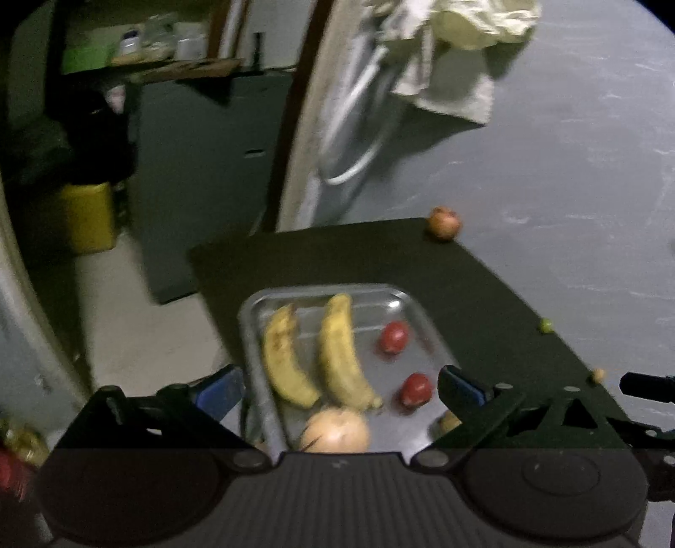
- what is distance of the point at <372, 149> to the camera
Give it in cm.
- 63.1 cm
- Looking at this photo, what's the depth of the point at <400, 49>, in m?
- 0.410 m
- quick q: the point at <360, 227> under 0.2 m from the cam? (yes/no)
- no
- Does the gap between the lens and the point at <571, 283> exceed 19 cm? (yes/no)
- yes
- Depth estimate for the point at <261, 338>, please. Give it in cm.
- 28.5 cm
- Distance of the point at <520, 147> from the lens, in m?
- 0.432 m
